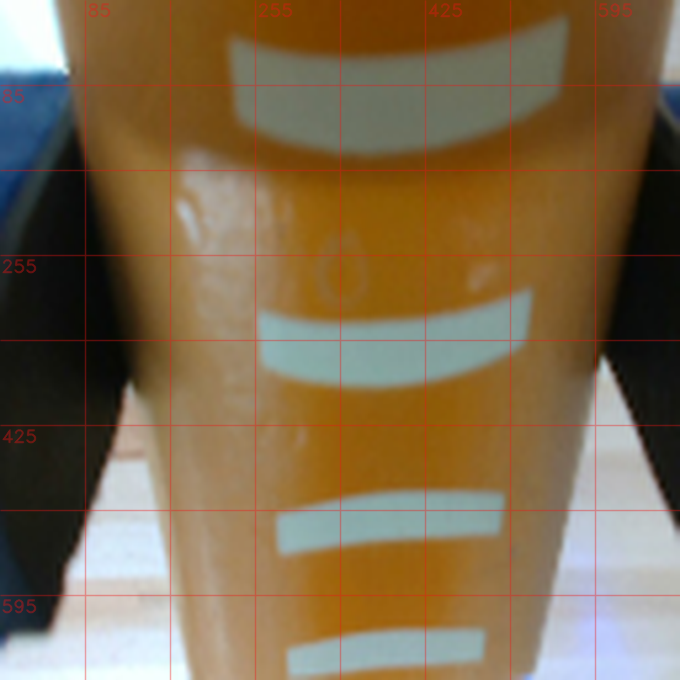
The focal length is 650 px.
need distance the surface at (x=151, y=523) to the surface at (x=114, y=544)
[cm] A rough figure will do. 3
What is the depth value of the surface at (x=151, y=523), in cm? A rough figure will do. 36
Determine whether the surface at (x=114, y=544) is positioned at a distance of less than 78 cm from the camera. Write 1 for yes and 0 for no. 1
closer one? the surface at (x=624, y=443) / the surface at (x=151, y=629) surface at (x=624, y=443)
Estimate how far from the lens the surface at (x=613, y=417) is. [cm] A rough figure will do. 31
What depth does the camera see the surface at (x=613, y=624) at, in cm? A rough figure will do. 41
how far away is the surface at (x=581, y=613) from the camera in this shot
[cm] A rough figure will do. 40
